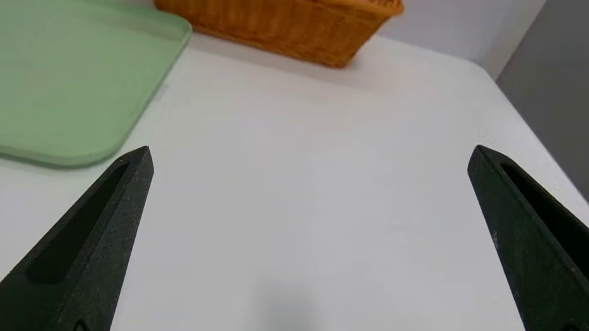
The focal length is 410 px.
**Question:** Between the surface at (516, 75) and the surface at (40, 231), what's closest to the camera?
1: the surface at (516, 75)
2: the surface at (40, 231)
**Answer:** 2

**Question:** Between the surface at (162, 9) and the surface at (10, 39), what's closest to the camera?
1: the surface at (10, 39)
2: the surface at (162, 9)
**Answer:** 1

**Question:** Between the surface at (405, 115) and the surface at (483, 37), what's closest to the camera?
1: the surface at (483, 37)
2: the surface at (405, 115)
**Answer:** 2

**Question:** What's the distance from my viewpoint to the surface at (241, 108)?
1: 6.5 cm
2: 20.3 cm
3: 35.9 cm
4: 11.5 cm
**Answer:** 3

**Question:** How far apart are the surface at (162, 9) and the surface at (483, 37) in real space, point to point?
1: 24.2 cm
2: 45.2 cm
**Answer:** 2

